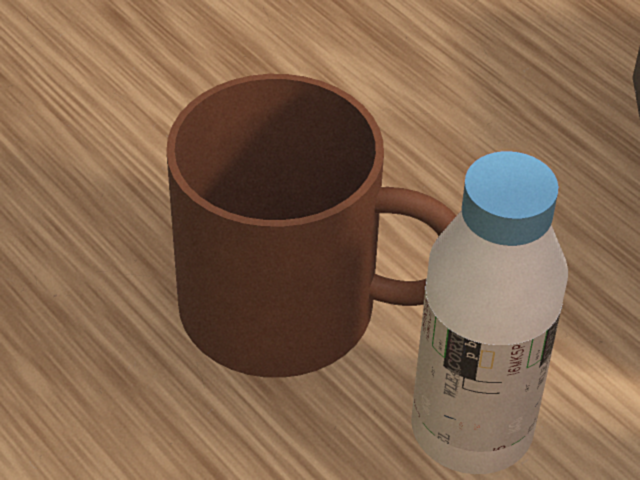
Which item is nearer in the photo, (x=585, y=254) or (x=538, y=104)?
(x=585, y=254)

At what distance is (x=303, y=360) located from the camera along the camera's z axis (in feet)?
1.954

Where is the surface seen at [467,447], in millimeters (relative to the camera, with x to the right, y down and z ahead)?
(54, 76, 560)

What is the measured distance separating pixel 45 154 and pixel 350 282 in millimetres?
178

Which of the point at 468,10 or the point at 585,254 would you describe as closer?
the point at 585,254

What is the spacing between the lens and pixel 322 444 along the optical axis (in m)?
0.580

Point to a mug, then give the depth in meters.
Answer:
(289, 267), 0.553 meters

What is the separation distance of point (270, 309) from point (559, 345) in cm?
12.5

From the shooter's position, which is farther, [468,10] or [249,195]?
[468,10]

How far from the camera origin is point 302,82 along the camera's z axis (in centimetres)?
58.7

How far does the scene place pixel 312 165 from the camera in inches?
24.33

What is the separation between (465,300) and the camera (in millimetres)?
506

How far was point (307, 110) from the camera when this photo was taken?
597mm

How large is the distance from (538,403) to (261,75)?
163 mm

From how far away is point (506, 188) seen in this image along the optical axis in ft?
1.606

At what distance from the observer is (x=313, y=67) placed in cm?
72.4

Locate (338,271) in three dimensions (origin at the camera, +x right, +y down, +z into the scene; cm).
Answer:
(0.7, 1.2, 56.6)

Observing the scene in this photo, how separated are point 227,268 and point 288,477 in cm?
8.2
